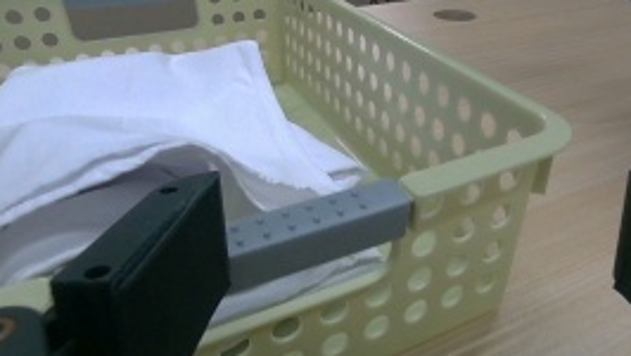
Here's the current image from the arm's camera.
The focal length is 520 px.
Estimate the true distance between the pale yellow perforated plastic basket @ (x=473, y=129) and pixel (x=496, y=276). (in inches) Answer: 2.2 inches
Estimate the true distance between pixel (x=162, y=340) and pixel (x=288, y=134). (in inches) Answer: 8.4 inches
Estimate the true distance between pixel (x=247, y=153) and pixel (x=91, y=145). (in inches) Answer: 4.5 inches
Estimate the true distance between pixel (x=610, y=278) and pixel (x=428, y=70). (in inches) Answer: 4.7 inches
